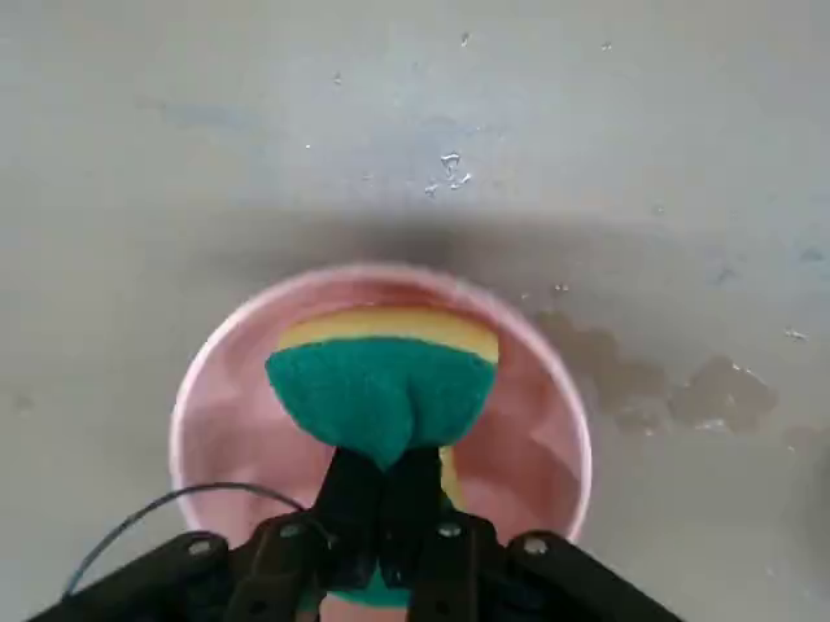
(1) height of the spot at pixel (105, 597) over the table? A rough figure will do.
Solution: 13 centimeters.
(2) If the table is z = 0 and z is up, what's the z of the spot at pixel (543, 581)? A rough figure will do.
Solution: 12 centimeters.
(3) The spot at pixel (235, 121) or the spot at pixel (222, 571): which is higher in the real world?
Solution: The spot at pixel (222, 571).
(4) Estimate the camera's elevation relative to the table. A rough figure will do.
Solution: 20 centimeters.
